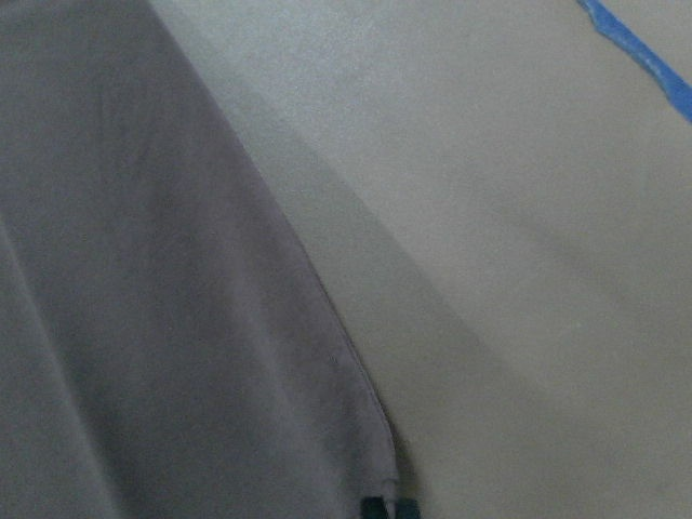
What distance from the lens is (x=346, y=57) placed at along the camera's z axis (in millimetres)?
226

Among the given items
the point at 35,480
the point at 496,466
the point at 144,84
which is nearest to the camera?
the point at 496,466

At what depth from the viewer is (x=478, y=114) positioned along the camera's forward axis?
21.1 centimetres

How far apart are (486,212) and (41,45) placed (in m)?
0.239

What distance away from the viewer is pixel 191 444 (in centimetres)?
20.8

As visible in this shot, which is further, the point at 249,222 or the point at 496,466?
the point at 249,222

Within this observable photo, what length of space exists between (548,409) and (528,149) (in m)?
0.103

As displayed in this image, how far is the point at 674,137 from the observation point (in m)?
0.196

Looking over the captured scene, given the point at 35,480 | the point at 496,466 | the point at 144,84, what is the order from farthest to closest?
1. the point at 144,84
2. the point at 35,480
3. the point at 496,466

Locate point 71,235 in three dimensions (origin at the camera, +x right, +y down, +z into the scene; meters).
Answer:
(-0.129, -0.011, 0.234)

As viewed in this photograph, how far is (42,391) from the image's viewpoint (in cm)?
22.3

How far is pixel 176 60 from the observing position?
9.51 inches

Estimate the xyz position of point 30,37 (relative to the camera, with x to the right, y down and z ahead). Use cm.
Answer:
(-16.5, -11.5, 25.9)

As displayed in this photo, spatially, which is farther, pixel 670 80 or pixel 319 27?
pixel 319 27

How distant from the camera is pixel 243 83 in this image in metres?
0.233

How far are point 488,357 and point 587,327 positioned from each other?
0.039m

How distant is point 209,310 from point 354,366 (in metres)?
0.068

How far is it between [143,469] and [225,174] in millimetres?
131

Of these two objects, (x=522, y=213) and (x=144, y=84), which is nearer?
(x=522, y=213)

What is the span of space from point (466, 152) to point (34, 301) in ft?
0.678

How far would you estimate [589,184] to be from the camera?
0.651 feet

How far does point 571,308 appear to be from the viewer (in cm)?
19.1

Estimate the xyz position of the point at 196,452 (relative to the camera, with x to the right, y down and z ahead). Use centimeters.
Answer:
(-6.2, 8.1, 20.7)
